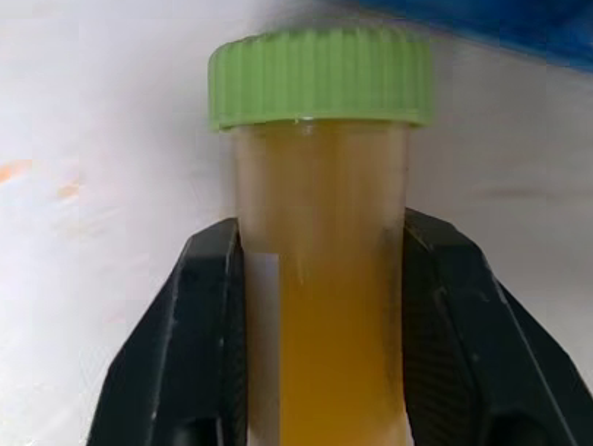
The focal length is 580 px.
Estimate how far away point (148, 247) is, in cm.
11.6
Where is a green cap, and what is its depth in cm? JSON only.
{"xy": [335, 73], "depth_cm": 7.5}
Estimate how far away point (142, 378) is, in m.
0.06
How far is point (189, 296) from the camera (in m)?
0.07
